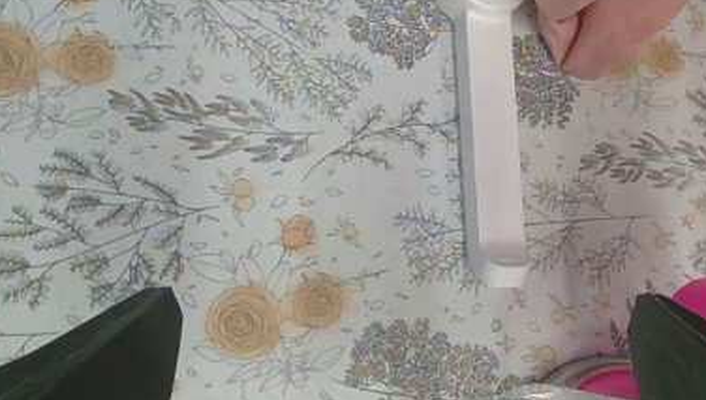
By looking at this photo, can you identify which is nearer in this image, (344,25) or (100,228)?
(100,228)

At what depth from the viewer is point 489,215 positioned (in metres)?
0.455

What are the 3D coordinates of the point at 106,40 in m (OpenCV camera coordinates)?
(-0.129, -0.084, 0.437)

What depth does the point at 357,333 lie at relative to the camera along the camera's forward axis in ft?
1.466

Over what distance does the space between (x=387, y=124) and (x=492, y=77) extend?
2.66 inches

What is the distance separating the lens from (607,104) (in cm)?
50.7

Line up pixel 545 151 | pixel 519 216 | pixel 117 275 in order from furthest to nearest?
pixel 545 151 → pixel 519 216 → pixel 117 275

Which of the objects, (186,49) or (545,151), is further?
(545,151)

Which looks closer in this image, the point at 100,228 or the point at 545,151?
the point at 100,228

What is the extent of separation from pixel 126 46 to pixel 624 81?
30.5 cm

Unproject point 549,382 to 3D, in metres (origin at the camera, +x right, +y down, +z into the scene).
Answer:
(0.116, 0.107, 0.465)

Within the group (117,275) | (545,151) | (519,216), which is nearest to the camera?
(117,275)

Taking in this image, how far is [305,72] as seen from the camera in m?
0.461

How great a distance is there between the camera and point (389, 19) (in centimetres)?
47.8

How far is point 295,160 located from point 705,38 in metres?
0.297

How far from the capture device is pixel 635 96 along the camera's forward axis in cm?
51.3

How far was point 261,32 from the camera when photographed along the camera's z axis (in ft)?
1.502

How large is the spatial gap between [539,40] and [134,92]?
245 mm

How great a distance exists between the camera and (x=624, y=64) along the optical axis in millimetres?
514

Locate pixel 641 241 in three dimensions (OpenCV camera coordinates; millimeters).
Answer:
(184, 26, 500)

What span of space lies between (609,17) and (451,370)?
22.9 centimetres

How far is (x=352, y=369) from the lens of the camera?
44.4cm

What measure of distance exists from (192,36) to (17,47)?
8.7 centimetres
